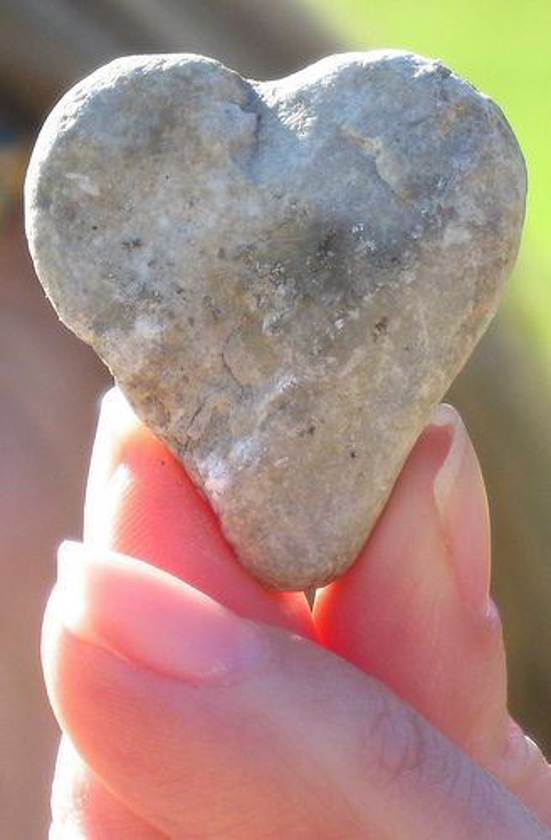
true width of the heart-shaped rock (centimeters) = 3.7
